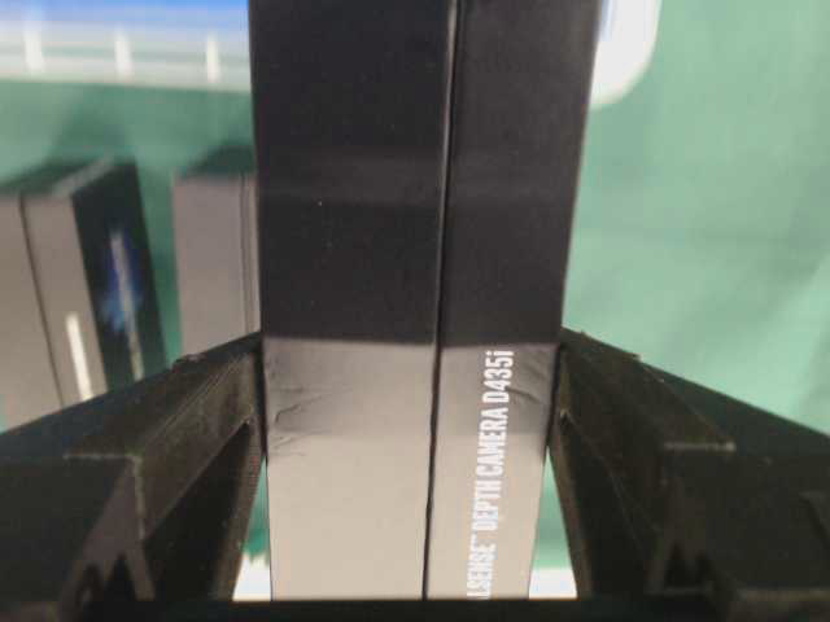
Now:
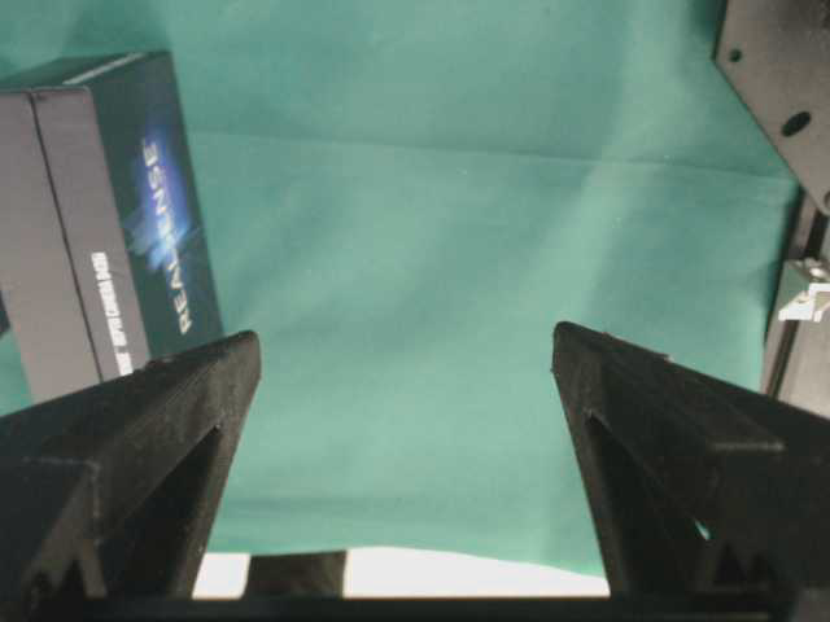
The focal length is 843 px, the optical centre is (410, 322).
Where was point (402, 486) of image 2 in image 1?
hidden
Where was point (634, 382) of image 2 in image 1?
on the gripper
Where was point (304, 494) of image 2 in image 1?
[548, 523]
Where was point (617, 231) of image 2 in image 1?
out of view
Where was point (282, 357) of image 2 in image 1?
hidden
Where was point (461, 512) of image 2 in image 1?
hidden
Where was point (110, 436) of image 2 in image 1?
on the gripper
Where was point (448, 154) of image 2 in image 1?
[707, 241]
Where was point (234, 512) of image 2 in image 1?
hidden
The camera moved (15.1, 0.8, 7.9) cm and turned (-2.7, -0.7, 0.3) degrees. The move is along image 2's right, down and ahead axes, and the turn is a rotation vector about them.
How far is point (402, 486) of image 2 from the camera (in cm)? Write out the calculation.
Match in image 1: hidden, so can't triangulate
Depth by eye ≈ 44.7 cm
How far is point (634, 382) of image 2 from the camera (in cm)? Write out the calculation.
Match in image 1: it moves with the camera, so can't triangulate
Depth by eye ≈ 12.0 cm
